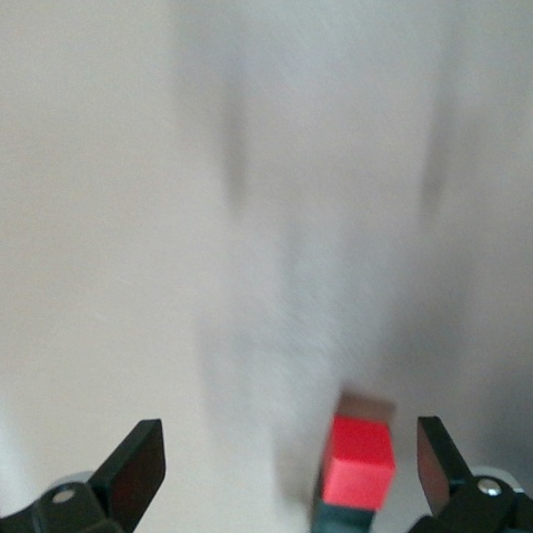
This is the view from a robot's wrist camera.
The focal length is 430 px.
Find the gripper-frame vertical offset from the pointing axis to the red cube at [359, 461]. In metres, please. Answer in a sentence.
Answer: In the gripper's own frame, the vertical correction needed to align with the red cube at [359, 461] is 0.050 m down.
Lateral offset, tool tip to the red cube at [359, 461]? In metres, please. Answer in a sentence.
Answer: For the fingers to line up with the red cube at [359, 461], the hand should shift 0.033 m to the right.
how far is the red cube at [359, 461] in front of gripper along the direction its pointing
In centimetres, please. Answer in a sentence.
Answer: To be level with the red cube at [359, 461], the gripper must still advance 5.8 cm.
